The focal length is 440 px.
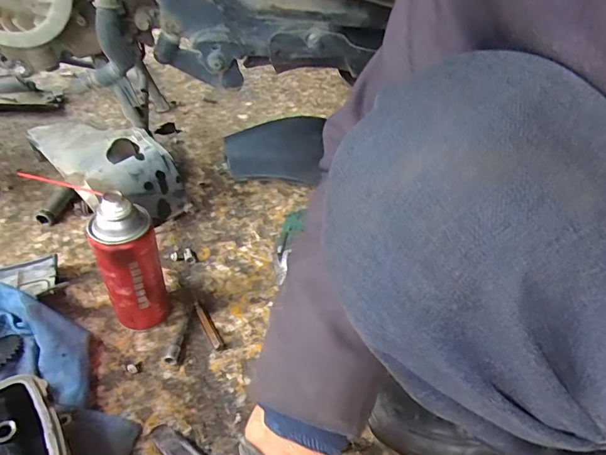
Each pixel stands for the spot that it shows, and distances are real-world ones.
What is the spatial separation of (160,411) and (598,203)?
43.9 centimetres

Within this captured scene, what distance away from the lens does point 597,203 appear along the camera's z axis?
12.0 cm

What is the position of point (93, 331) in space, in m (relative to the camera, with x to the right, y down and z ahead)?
(-0.238, 0.118, 0.501)

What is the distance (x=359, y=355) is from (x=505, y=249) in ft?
0.553

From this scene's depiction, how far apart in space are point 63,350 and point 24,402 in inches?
2.85

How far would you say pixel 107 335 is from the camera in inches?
19.75

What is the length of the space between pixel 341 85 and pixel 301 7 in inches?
20.81

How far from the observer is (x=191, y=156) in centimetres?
77.2

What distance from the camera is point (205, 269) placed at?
0.589 meters

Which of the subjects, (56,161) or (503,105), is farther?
(56,161)

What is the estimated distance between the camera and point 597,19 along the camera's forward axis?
13.1 centimetres

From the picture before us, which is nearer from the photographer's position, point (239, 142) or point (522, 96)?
point (522, 96)

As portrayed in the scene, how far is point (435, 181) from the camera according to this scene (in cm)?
13.0

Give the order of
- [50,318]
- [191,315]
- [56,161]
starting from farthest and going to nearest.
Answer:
[56,161] → [191,315] → [50,318]

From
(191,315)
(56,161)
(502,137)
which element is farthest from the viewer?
(56,161)

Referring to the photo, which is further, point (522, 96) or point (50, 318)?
point (50, 318)

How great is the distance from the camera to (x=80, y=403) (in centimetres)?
42.9

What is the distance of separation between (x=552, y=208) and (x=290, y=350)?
19.2 centimetres

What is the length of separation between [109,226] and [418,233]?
0.347m

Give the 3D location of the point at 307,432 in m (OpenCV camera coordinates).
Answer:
(0.002, 0.120, 0.259)

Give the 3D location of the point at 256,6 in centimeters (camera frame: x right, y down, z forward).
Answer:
(-5.2, -24.7, 49.3)

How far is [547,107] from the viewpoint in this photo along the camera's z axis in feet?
0.418

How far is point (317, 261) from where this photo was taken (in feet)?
0.956
